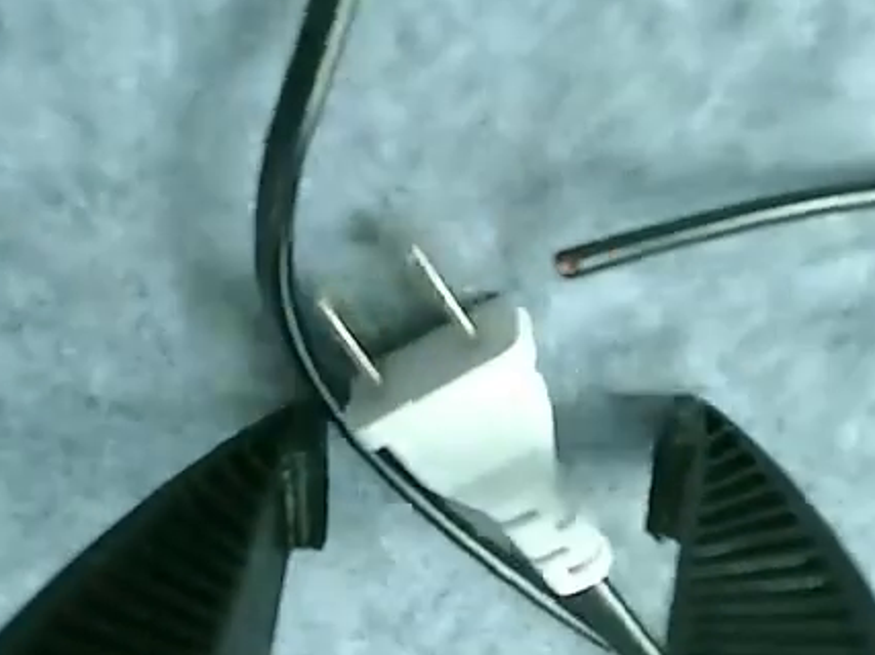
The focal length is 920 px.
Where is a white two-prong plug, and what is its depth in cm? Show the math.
Position in the image: (453, 404)
Endpoints: (395, 455), (550, 402)
Size in the image = sqrt((550 - 395)^2 + (455 - 402)^2) = 164 px
Real size: about 2.2 cm
Depth = focal length * real size / size in the image = 920 * 2.2 / 164 = 12.3 cm
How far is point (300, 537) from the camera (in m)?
0.114
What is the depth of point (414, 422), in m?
0.120
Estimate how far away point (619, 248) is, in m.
0.110
